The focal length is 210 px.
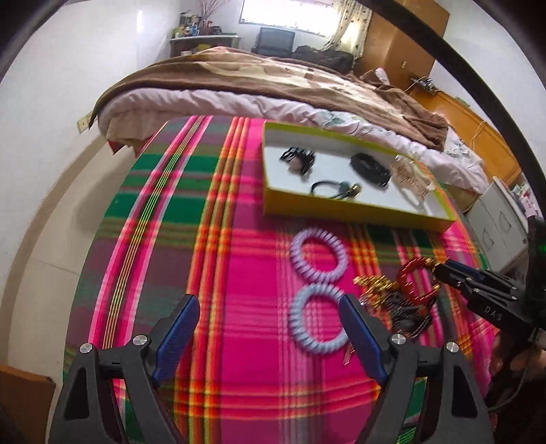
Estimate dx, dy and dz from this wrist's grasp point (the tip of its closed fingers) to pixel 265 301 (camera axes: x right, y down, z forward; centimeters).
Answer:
(-0.4, 1.2, 2.2)

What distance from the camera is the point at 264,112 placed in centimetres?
53.5

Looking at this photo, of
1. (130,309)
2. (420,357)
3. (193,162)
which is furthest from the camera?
(193,162)

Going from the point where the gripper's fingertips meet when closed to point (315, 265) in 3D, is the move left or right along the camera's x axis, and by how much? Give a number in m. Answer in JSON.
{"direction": "right", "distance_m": 0.039}

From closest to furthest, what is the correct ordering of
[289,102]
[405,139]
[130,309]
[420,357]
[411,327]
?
[420,357] → [130,309] → [411,327] → [289,102] → [405,139]

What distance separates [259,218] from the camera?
0.198 metres

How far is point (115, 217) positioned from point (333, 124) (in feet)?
2.027

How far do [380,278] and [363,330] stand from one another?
0.116 m

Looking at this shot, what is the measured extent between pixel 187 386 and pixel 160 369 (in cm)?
6.6

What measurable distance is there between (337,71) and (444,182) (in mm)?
1913

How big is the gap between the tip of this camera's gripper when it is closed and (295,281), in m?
0.041

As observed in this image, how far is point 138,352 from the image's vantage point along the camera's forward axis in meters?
0.061

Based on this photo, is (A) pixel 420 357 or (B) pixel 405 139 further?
(B) pixel 405 139

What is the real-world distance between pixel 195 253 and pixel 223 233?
0.032 m

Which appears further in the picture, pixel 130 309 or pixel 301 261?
pixel 301 261

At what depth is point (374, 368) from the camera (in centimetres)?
6.4

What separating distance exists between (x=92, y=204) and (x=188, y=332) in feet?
3.590

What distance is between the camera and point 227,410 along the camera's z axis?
100 mm

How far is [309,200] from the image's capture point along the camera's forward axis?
183 millimetres

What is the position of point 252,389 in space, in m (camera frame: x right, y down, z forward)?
(-0.012, 0.099, 0.112)

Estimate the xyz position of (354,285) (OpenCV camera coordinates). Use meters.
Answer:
(0.074, 0.041, 0.172)

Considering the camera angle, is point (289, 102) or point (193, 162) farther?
point (289, 102)

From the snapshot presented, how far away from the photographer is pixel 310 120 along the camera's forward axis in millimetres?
549

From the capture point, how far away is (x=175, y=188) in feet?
0.665

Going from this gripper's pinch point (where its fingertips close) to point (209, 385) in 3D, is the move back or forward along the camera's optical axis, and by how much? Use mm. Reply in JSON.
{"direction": "back", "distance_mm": 22}

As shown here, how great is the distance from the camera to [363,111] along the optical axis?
0.724m

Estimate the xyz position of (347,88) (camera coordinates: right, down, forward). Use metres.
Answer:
(0.468, -0.916, 0.979)
